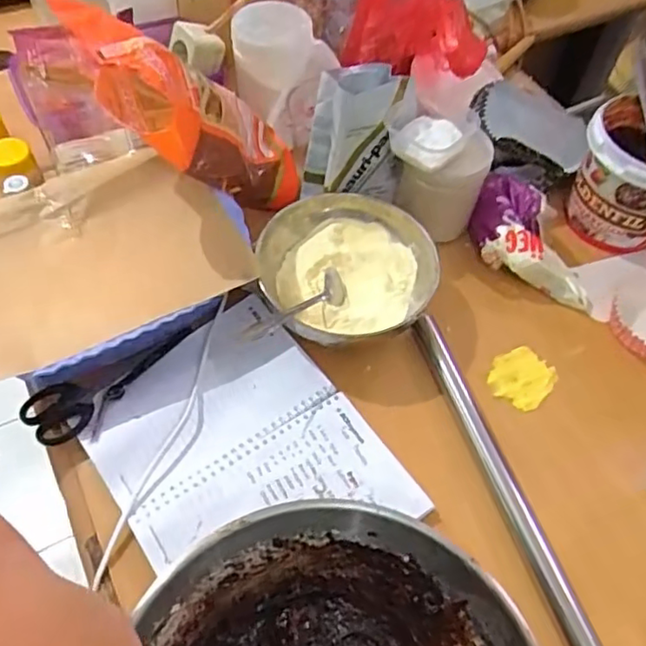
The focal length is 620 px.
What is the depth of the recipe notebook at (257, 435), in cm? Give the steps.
Opposite edges: (238, 302), (419, 519)
Physical span: about 24.2 cm
Span in pixels = sqrt((419 - 238)^2 + (519 - 302)^2) = 283 px
Distance from the camera = focal length * physical span / span in pixels = 620 * 24.2 / 283 = 53.0 cm
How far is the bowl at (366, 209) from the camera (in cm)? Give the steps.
Opposite edges: (257, 269), (440, 269)
Physical span: about 18.2 cm
Span in pixels = 440 - 257 = 183 px
Distance from the camera = focal length * physical span / span in pixels = 620 * 18.2 / 183 = 61.7 cm
